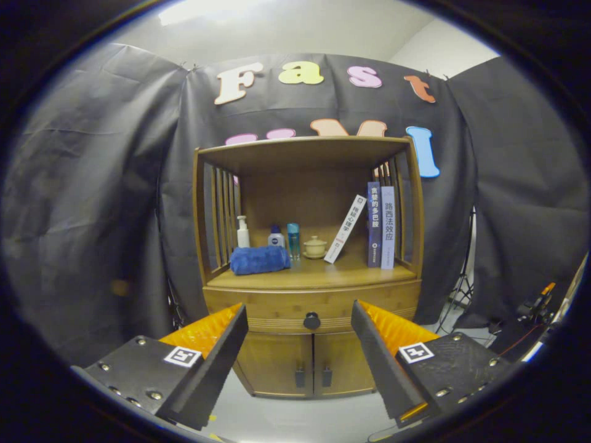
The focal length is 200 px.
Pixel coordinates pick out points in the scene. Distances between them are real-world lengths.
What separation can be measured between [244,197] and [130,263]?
0.560 meters

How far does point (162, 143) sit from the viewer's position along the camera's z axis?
0.690 meters

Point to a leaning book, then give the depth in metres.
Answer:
[345, 229], 0.603 metres

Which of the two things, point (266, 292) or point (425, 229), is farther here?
point (425, 229)

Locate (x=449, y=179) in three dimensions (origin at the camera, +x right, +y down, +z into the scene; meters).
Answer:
(0.783, -0.256, 0.791)

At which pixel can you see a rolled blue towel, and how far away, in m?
(260,259), 0.548 m

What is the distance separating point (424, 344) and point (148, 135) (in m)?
0.988

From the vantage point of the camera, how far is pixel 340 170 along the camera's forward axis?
2.534ft

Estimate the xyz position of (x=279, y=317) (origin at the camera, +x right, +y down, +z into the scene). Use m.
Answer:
(-0.040, 0.259, 0.428)

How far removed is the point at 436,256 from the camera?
0.832 metres

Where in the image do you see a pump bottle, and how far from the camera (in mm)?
(242, 232), 710 mm

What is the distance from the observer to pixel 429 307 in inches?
36.21

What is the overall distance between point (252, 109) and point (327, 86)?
41.2cm

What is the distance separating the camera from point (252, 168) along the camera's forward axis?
0.667 meters

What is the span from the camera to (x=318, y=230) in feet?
2.587

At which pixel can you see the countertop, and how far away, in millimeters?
(327, 275), 504 millimeters

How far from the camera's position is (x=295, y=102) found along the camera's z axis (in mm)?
802

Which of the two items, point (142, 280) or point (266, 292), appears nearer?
point (266, 292)

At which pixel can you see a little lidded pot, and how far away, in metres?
[314,247], 0.684 metres

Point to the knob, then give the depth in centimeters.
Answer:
(311, 320), 40.0 centimeters

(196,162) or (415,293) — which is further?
(196,162)

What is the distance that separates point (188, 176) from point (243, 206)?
303 mm

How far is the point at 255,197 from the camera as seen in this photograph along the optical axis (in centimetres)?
79.4
